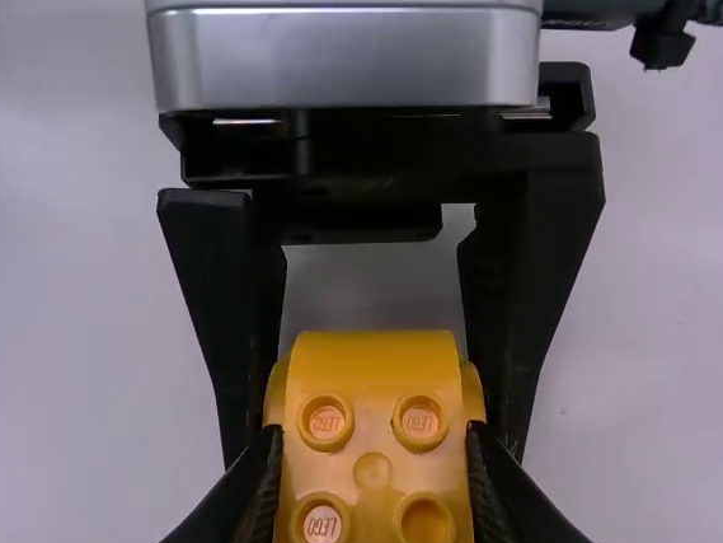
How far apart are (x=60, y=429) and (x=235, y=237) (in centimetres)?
9.9

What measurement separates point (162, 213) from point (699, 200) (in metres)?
0.204

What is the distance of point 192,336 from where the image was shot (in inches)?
6.71

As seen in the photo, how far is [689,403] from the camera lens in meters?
0.152

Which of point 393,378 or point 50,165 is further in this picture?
point 50,165

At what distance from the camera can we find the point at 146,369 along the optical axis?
0.538 ft

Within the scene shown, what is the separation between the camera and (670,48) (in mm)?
87

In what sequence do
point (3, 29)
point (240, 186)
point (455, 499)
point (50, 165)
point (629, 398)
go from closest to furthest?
point (455, 499), point (240, 186), point (629, 398), point (50, 165), point (3, 29)

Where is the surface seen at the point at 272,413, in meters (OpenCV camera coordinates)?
(-0.017, 0.027, 0.095)

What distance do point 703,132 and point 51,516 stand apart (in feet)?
0.946

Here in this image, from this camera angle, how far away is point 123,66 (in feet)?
0.861

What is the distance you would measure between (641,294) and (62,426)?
196 mm

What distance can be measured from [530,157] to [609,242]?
0.103m

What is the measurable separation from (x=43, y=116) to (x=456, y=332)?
0.220 m

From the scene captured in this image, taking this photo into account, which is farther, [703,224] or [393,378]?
[703,224]

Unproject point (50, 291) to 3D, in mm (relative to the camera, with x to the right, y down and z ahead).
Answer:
(-113, 7, 183)

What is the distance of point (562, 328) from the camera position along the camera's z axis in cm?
16.8

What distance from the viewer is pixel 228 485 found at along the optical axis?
0.070 metres

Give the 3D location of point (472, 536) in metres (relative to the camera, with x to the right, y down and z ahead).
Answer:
(0.018, 0.043, 0.081)

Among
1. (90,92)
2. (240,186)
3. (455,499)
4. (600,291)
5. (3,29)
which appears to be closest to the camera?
(455,499)

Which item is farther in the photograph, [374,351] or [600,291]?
[600,291]

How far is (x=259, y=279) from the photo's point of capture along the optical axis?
0.110 metres

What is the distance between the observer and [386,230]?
0.460 ft
